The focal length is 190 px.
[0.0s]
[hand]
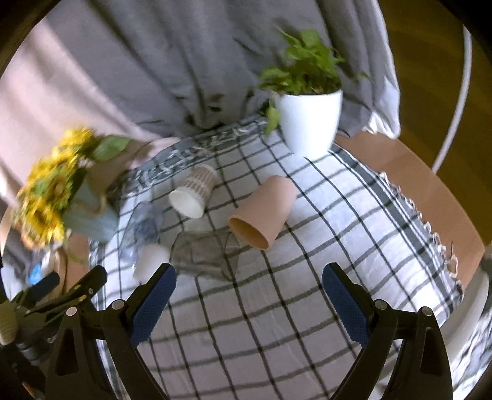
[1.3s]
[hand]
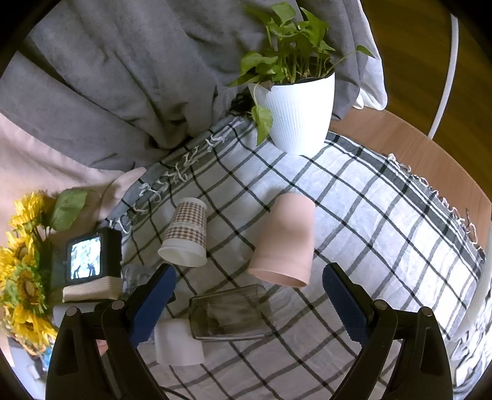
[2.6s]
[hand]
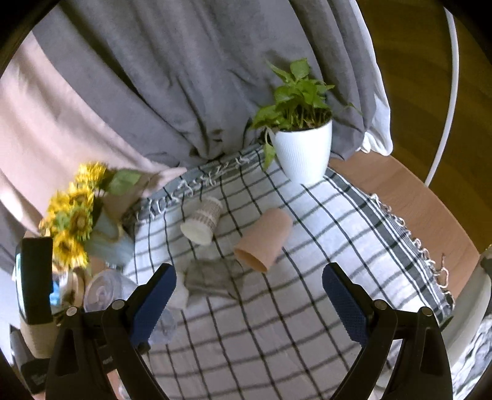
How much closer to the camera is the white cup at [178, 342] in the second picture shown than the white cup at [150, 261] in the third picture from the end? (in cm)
7.5 cm
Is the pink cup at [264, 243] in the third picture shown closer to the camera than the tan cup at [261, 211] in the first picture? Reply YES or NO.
NO
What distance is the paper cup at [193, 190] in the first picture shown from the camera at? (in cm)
31.8 cm
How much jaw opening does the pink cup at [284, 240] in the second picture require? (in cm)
6.6 cm
